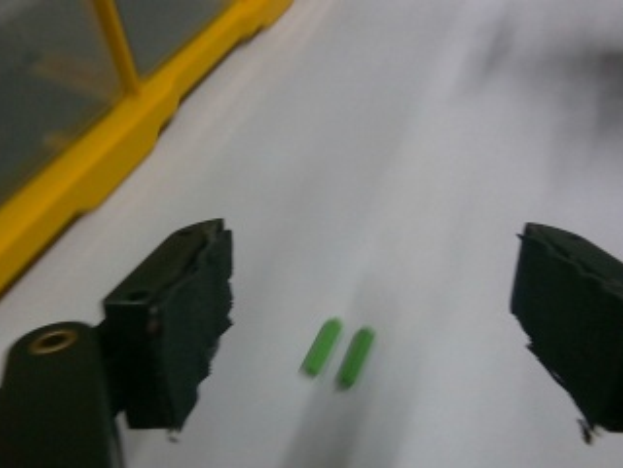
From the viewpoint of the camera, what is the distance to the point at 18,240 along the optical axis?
0.562 feet

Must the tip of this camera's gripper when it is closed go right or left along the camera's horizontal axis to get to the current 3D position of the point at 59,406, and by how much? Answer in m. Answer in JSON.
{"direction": "left", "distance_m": 0.047}

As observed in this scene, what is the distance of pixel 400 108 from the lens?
0.270 m

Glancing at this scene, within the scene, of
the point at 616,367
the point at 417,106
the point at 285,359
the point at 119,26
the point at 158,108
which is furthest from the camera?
the point at 417,106

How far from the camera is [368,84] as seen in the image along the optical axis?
282mm

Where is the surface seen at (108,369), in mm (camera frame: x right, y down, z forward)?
(-32, 22, 69)

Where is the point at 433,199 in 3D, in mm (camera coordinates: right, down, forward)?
(66, -18, 225)

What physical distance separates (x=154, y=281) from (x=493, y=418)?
0.146 m

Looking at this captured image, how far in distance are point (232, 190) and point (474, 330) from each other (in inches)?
5.32

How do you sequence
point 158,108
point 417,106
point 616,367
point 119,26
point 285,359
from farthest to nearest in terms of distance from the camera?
1. point 417,106
2. point 158,108
3. point 119,26
4. point 285,359
5. point 616,367

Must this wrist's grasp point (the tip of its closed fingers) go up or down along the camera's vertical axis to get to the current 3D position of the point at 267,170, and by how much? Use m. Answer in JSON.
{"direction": "up", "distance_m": 0.041}

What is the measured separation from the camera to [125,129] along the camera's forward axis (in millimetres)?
207

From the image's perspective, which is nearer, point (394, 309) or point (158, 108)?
point (394, 309)

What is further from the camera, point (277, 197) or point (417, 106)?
point (417, 106)

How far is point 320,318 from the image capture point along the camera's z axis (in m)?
0.181

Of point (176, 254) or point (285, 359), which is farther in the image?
point (285, 359)

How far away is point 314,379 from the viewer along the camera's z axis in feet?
0.545

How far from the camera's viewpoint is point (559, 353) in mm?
81

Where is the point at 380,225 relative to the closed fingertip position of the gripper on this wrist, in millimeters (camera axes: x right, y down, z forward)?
(19, -11, 101)

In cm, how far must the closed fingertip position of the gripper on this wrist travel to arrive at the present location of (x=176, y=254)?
5.1

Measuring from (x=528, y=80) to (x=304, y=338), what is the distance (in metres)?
0.256

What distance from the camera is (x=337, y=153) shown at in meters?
0.241

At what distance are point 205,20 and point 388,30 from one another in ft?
0.474

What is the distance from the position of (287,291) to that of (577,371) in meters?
0.127

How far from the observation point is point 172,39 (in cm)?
23.6

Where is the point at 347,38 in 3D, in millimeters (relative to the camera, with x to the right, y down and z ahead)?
(27, -147, 314)

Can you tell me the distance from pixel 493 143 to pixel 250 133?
0.149 metres
